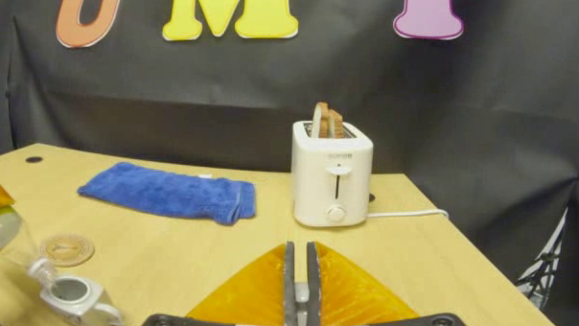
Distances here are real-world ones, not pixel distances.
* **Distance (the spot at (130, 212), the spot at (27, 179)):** 38 centimetres
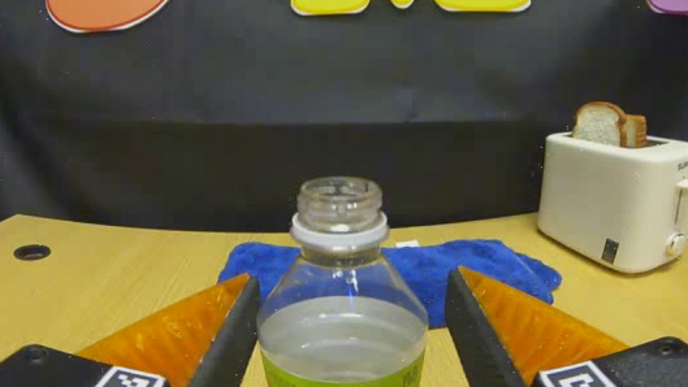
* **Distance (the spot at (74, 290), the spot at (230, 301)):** 33 centimetres
